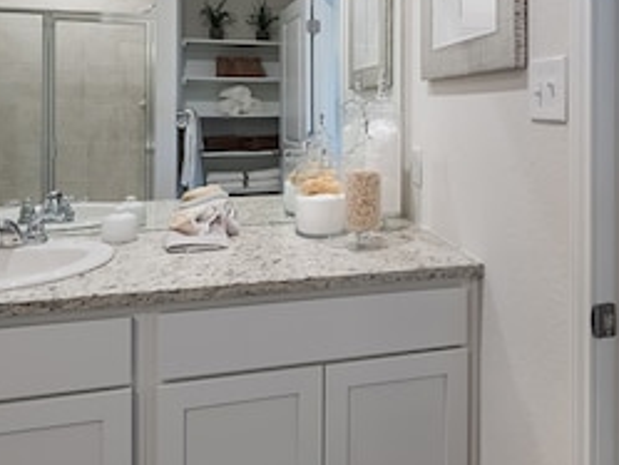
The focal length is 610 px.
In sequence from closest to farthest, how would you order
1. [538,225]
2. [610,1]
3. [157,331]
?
[610,1], [538,225], [157,331]

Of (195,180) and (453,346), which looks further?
(195,180)

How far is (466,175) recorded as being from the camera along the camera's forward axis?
4.82 ft

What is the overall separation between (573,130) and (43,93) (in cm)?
148

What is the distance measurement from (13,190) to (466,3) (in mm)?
1344

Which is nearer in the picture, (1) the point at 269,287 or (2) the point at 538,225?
(2) the point at 538,225

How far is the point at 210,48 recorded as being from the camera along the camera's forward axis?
1.87 meters

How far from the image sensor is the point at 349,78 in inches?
76.0

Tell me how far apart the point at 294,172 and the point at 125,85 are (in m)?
0.56

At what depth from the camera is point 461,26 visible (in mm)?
1388

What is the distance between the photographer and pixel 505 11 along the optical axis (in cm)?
115

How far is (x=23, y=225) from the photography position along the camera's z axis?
1762mm

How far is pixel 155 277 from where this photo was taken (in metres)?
1.39

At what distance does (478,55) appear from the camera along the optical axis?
128cm

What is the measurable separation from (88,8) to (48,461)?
119cm

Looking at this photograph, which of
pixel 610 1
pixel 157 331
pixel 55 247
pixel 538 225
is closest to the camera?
pixel 610 1

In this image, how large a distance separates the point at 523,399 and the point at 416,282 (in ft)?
1.12

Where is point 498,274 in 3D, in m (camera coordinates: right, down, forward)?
(0.43, 0.09, 1.33)

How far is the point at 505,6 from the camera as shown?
1.15 metres

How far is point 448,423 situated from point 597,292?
0.64 metres

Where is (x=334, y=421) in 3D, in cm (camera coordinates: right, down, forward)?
(7, 41, 141)

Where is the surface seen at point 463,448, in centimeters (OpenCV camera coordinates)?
(38, 51, 148)
